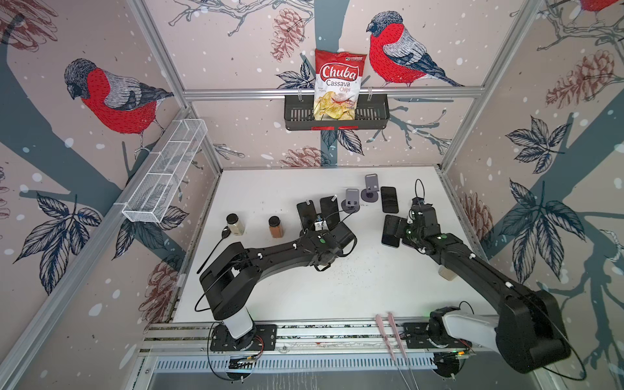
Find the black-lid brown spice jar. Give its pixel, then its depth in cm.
(274, 221), 90.8 cm
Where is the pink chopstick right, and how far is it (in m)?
(392, 317), 0.794 m
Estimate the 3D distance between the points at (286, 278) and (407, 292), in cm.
43.9
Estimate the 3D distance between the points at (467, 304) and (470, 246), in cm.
30.7
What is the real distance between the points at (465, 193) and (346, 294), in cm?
73.2
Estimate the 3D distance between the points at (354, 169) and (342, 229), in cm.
64.5
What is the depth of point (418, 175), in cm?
121.7
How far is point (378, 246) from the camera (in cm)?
95.4
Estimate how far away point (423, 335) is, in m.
0.74
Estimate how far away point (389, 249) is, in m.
0.95
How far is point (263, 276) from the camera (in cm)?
47.8
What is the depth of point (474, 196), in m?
1.04
